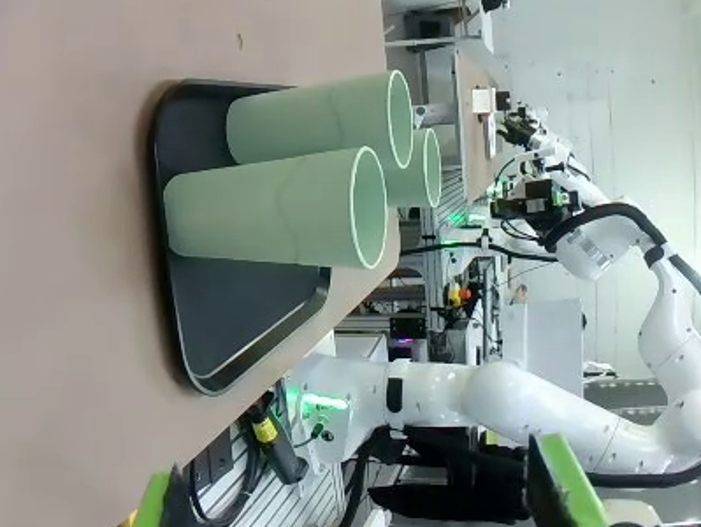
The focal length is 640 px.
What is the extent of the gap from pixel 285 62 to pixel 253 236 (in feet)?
1.066

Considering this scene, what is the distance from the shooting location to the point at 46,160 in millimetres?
355

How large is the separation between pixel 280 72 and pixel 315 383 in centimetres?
56.4

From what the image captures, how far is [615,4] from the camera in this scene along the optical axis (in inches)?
188.78

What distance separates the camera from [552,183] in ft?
3.247

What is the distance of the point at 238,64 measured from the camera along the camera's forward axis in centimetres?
58.7

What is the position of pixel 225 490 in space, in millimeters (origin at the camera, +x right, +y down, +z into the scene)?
(-172, 313, 829)

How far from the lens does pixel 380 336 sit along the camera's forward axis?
99.47 inches

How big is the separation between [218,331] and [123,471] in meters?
0.164

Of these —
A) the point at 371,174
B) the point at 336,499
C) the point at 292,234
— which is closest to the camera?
the point at 292,234

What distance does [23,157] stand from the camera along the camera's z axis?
33.6cm

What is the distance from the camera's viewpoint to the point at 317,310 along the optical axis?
729mm

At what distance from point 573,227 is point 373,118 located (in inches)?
23.86

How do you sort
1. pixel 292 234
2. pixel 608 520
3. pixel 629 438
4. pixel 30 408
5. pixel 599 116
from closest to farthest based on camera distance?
pixel 608 520 → pixel 30 408 → pixel 292 234 → pixel 629 438 → pixel 599 116

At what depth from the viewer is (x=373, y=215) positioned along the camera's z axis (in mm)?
480

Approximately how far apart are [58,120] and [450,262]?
7.673 ft

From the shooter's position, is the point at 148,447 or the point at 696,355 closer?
the point at 148,447

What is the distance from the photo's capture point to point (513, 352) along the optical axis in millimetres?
2581

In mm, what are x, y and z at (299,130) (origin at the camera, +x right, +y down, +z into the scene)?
(-43, -111, 529)

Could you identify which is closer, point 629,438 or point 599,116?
point 629,438

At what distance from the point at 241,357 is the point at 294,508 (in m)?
0.572

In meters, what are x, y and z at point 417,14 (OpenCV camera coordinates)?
(0.467, -1.754, 4.257)

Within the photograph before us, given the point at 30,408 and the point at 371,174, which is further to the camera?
the point at 371,174
